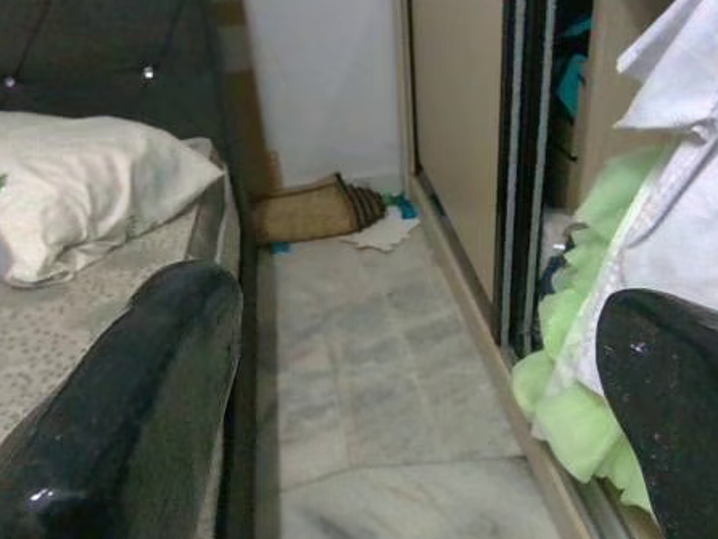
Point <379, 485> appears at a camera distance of 103 cm.
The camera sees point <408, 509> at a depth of 99 cm.
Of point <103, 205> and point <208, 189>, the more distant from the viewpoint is point <208, 189>.
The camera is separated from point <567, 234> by 94 cm.
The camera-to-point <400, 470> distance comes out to 105 cm.
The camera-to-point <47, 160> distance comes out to 92 cm.
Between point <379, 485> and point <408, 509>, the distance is 7 cm.
